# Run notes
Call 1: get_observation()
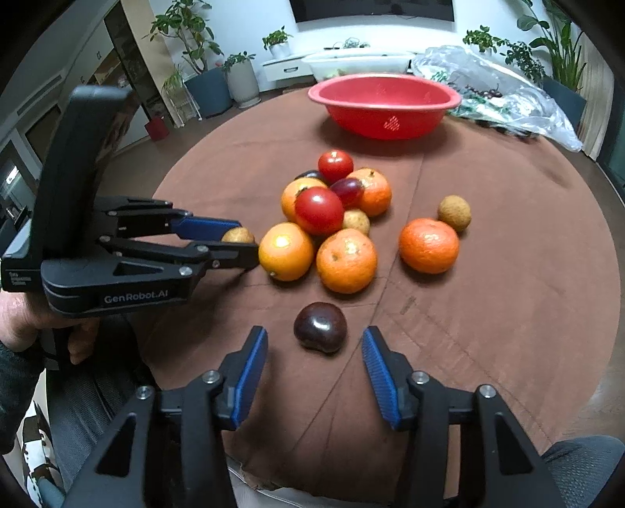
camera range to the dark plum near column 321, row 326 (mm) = 125
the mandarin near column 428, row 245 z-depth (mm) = 131
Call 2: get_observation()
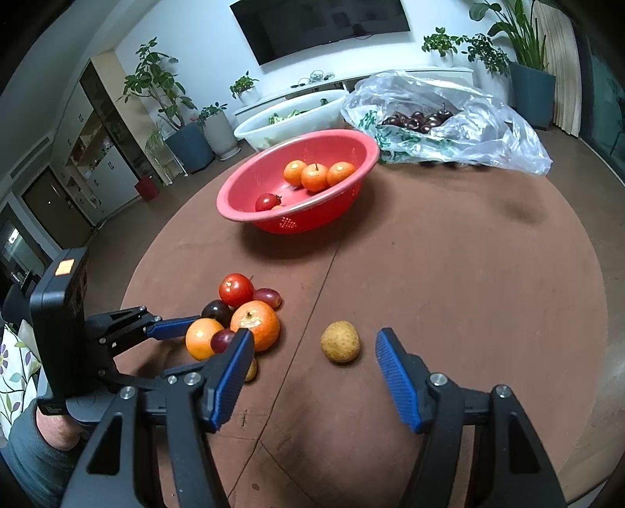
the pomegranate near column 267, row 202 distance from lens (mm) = 265
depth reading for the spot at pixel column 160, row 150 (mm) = 2105
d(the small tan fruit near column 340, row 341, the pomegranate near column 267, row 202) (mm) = 187
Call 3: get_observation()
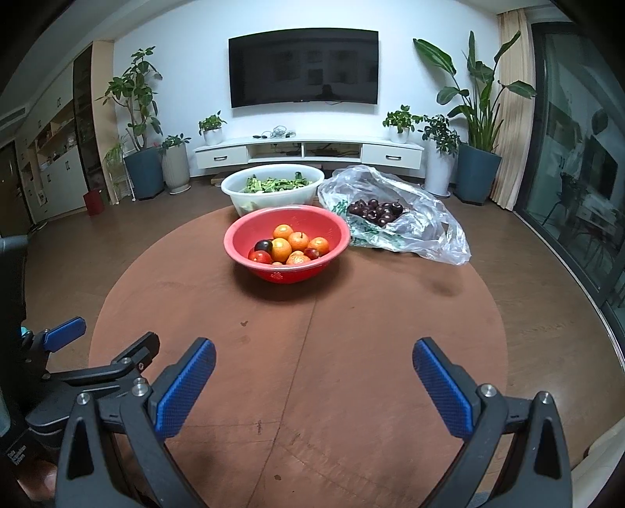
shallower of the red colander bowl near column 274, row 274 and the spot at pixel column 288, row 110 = red colander bowl near column 274, row 274
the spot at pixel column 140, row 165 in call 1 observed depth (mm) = 1859
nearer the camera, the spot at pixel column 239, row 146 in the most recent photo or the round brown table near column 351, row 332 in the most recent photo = round brown table near column 351, row 332 in the most recent photo
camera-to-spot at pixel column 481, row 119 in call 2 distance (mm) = 190
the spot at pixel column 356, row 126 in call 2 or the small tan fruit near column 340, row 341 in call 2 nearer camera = small tan fruit near column 340, row 341 in call 2
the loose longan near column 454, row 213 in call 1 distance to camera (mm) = 144
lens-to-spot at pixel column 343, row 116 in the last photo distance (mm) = 2182
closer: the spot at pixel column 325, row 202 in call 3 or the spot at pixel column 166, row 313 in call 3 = spot at pixel column 166, row 313 in call 3
